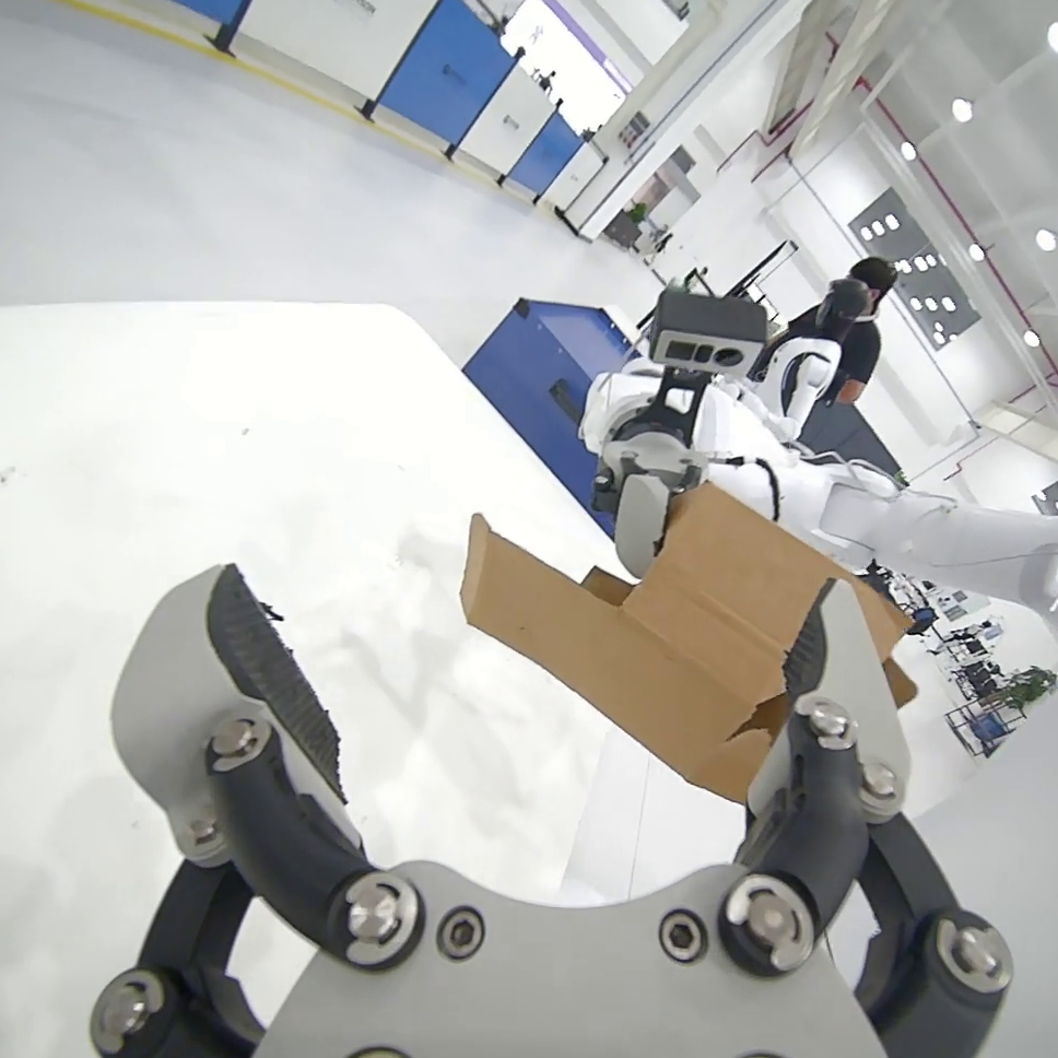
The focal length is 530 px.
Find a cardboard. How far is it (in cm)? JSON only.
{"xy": [678, 655], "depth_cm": 24.8}
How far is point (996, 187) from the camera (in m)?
4.642
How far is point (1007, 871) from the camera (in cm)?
30.0
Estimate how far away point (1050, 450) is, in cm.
540.8
